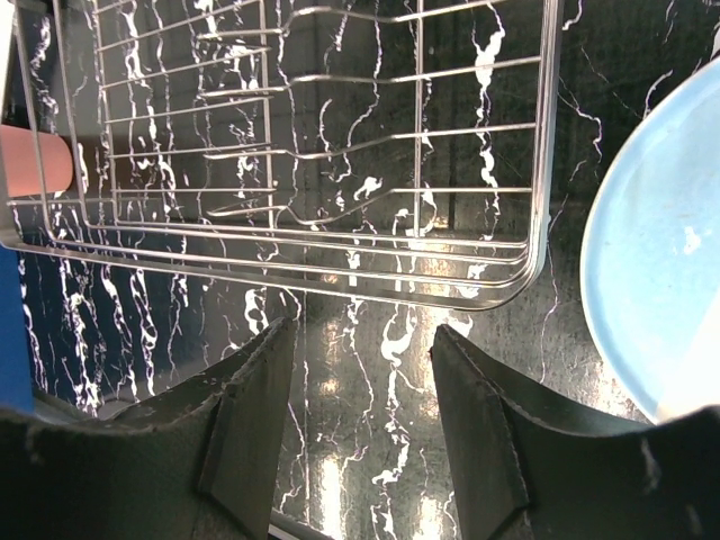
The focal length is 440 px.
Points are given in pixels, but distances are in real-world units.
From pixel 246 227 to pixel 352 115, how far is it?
128 mm

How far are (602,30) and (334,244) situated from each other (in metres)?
0.195

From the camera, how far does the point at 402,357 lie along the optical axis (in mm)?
299

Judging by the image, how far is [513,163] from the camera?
0.792 feet

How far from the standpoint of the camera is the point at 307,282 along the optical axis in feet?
1.086

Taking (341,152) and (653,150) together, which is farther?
(341,152)

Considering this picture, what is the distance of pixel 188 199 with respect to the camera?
0.385 metres

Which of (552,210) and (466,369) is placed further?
(552,210)

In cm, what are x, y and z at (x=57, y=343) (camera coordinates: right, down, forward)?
(-39.6, 8.9, 56.3)

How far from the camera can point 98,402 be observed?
53.4 cm

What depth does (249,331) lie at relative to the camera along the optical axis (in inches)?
14.67

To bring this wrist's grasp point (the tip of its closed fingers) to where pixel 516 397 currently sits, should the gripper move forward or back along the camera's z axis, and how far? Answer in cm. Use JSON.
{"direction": "back", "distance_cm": 6.6}

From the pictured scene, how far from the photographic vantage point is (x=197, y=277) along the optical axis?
0.396 meters

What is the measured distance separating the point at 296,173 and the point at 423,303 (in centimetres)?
13.2

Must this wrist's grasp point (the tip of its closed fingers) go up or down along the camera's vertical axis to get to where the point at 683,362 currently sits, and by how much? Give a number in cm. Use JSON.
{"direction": "down", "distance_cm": 2.3}

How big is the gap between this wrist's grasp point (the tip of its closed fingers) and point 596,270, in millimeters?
140

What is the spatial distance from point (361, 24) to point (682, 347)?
254 millimetres

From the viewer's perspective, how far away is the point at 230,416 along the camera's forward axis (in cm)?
8.3

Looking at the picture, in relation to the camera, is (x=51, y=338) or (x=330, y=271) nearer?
(x=330, y=271)

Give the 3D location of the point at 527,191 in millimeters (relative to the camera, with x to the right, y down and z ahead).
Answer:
(89, -45, 240)

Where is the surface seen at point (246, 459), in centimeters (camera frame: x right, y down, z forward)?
(-2.5, 4.0, 9.4)

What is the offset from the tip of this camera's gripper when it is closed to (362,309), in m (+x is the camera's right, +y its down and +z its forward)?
(0.001, 0.005, 0.160)

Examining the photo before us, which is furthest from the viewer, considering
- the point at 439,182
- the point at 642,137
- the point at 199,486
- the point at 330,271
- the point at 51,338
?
the point at 51,338

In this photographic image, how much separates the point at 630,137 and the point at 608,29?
5.5 cm

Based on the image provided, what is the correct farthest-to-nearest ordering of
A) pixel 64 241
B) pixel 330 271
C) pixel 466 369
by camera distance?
1. pixel 64 241
2. pixel 330 271
3. pixel 466 369

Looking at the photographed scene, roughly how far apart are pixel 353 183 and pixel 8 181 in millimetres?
367

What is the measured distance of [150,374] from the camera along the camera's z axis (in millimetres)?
462
